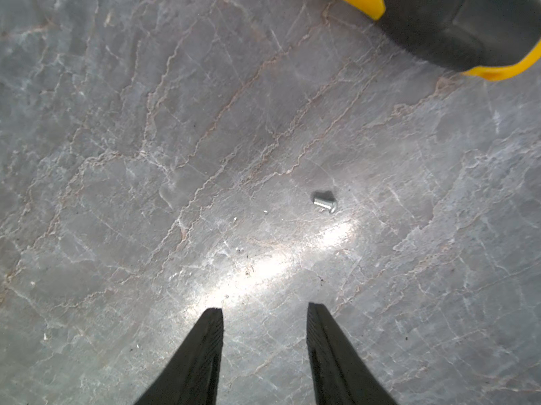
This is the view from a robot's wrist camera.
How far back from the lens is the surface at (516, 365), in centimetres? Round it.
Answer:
approximately 18 centimetres
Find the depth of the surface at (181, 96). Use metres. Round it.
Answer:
approximately 0.12 metres
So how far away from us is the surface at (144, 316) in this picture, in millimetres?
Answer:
approximately 170 millimetres
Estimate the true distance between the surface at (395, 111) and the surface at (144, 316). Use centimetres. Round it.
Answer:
approximately 21 centimetres
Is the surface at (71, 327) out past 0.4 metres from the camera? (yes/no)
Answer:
no
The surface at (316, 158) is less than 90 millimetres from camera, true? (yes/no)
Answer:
no
